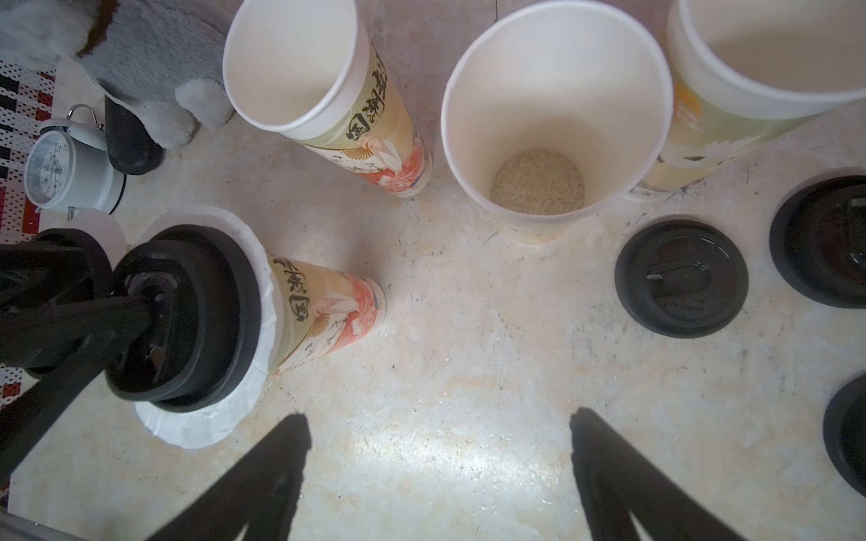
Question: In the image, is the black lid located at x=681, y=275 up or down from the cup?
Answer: down

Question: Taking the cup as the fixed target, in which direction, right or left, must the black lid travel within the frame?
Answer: left

